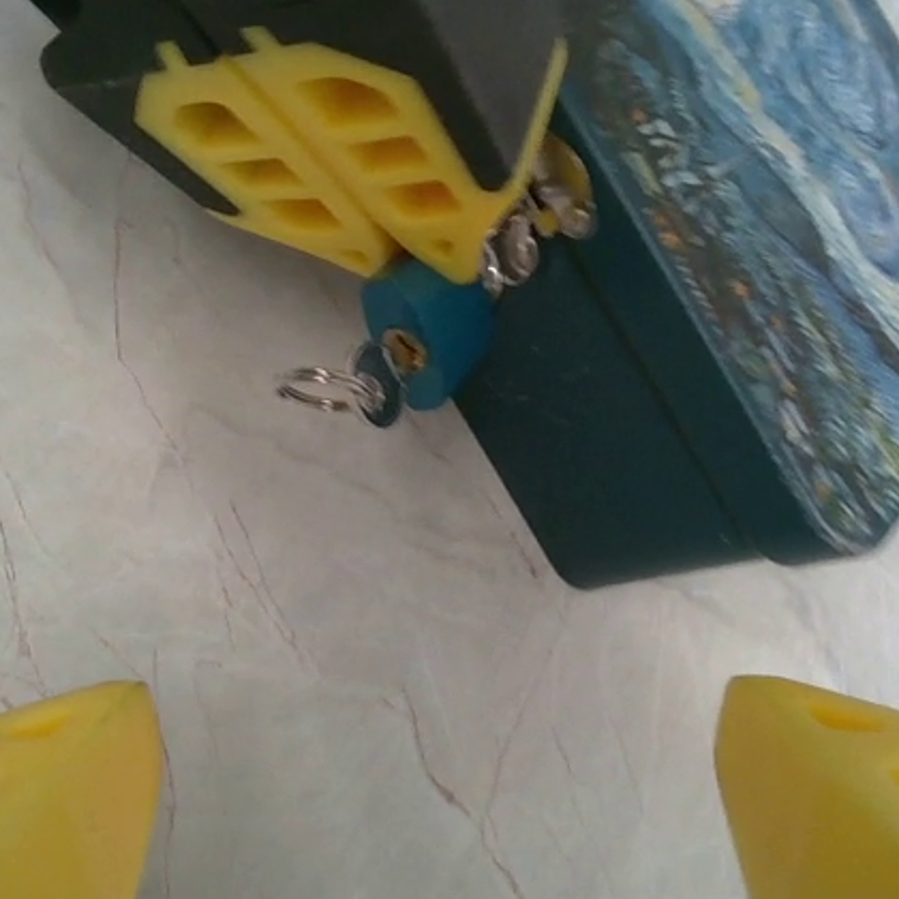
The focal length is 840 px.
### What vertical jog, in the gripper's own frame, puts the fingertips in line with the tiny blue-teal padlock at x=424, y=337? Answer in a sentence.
The gripper's vertical error to the tiny blue-teal padlock at x=424, y=337, expressed in its own frame, is 2.1cm up.

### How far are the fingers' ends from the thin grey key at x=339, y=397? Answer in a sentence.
The distance separating the thin grey key at x=339, y=397 from the fingertips is 5.7cm.

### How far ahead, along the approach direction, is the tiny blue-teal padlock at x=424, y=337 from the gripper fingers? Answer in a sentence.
Along the tool axis, the tiny blue-teal padlock at x=424, y=337 sits beyond the tool tip by 6.3cm.

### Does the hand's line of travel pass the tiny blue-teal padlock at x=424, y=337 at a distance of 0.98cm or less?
No.

